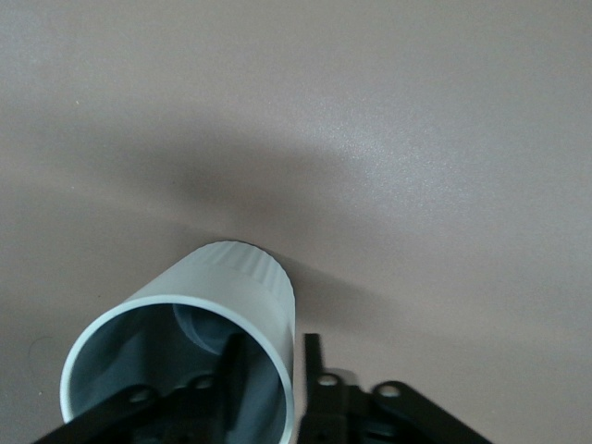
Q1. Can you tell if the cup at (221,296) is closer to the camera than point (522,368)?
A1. yes

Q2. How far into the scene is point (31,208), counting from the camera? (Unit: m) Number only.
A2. 0.213

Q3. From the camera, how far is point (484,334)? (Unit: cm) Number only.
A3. 21.7

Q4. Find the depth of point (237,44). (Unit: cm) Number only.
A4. 19.3

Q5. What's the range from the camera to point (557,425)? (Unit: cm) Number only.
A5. 22.6

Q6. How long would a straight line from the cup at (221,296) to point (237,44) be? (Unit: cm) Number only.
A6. 13.9

